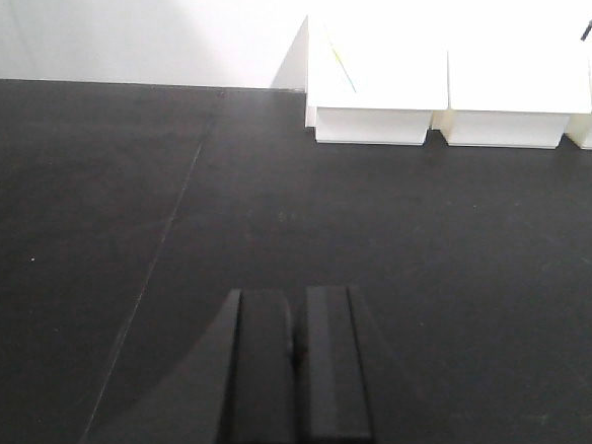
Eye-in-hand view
Operator: Depth ordering question: the spot at x=105, y=391 in front of the spot at x=312, y=31 relative to the camera?
(a) No
(b) Yes
Robot: b
Operator: the depth at the spot at x=341, y=331?
(a) 45 millimetres
(b) 21 millimetres
(c) 95 millimetres
(d) 204 millimetres
Robot: c
Operator: How far from the spot at x=223, y=154 is the spot at x=313, y=185?
(a) 260 millimetres
(b) 565 millimetres
(c) 55 millimetres
(d) 119 millimetres
Robot: d
Operator: Does the spot at x=223, y=154 lie farther from the camera than the spot at x=140, y=428?
(a) Yes
(b) No
Robot: a
Operator: please estimate depth for the spot at x=313, y=185
(a) 265 millimetres
(b) 508 millimetres
Robot: b
